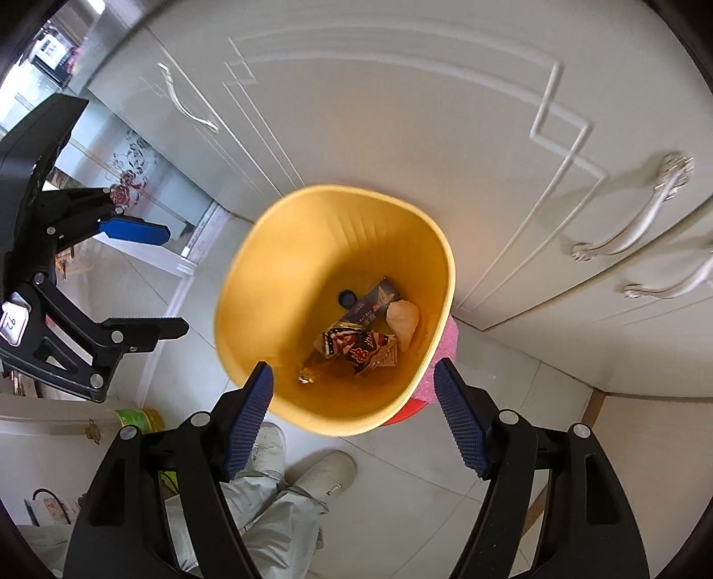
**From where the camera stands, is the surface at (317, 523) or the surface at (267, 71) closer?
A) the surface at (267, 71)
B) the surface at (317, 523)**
A)

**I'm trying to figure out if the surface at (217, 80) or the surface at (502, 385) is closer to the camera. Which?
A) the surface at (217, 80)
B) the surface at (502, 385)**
A)

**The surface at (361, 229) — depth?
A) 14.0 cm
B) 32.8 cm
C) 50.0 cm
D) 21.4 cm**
B)

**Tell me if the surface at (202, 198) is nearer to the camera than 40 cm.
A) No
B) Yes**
A)

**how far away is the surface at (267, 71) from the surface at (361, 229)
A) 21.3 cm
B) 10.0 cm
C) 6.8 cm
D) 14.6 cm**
A)

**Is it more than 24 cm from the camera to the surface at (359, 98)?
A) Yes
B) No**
B)

